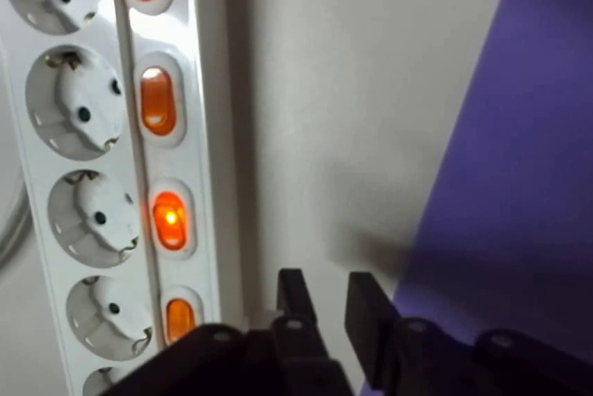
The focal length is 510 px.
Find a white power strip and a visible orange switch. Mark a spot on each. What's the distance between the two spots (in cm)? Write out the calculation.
White power strip: at (117, 59), depth ~ 16.5 cm
Visible orange switch: at (157, 87), depth ~ 16.6 cm
Difference across the image ~ 1.5 cm
Depth difference = 16.6 - 16.5 = 0.1 cm
Straight-line distance = sqrt(difference across the image**2 + depth difference**2) = sqrt(1.5**2 + 0.1**2) = 1.5 cm
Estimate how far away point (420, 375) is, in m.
0.105
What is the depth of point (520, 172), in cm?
18.2
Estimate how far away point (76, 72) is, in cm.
18.3
